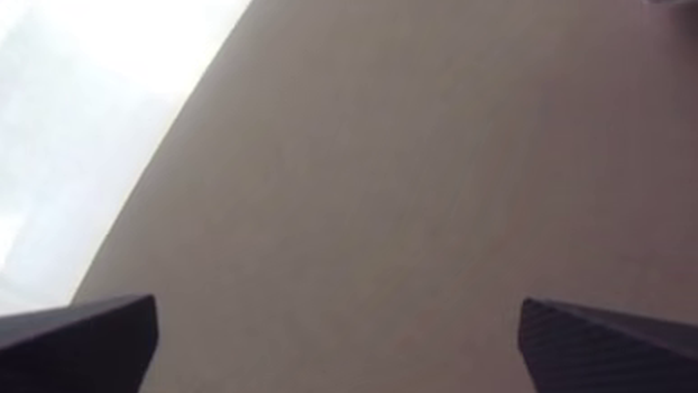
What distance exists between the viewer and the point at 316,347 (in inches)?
10.82

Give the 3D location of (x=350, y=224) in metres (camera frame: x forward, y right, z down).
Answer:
(0.292, 0.001, 0.013)

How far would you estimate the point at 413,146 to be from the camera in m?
0.291

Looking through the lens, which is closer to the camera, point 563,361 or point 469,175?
point 563,361

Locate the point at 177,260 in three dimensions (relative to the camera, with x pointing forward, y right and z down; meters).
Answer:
(0.351, -0.099, 0.038)

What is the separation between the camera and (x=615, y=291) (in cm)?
21.2

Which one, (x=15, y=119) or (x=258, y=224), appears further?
(x=15, y=119)

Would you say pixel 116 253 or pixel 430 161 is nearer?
pixel 430 161

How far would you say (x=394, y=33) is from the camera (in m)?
0.329

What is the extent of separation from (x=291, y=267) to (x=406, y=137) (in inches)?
3.30

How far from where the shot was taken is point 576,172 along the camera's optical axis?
240 millimetres

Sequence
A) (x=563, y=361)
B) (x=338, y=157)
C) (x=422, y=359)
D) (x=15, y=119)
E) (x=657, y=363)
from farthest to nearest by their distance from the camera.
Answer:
(x=15, y=119) → (x=338, y=157) → (x=422, y=359) → (x=563, y=361) → (x=657, y=363)

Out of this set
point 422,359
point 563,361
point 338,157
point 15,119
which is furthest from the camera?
point 15,119

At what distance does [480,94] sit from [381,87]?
0.192 feet

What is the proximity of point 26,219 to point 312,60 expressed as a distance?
0.989 ft

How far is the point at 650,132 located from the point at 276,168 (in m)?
0.193

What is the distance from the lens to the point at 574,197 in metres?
0.236

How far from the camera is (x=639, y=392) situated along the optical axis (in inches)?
2.82

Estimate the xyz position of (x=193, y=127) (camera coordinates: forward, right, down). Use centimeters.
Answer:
(39.6, -10.1, -4.5)

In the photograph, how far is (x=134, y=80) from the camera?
1.649 feet

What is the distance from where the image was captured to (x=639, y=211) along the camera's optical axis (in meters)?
0.218

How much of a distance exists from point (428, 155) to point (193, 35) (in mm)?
297

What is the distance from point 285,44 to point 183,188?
11.0cm
